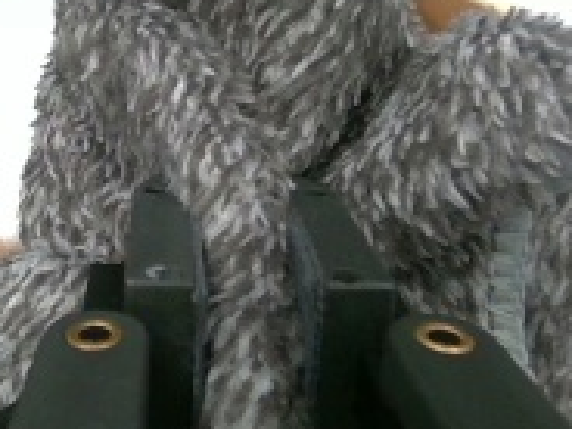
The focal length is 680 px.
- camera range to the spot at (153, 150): 3.7 in.
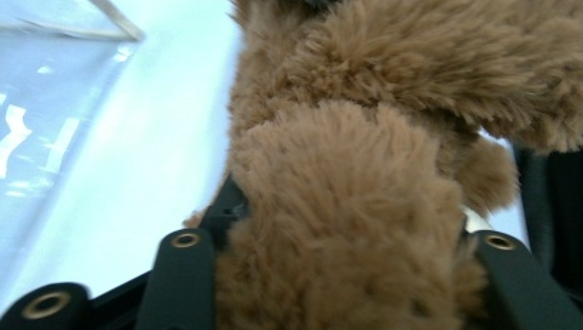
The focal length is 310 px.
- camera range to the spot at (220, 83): 9.6 in.
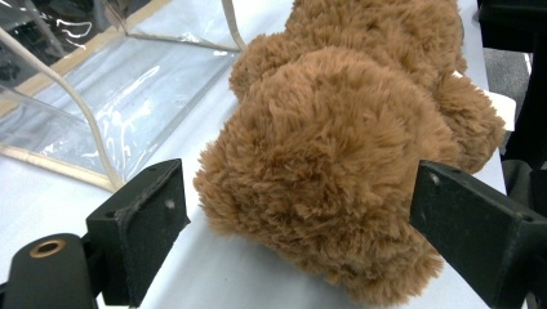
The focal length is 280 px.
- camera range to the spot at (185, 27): 17.4 in.
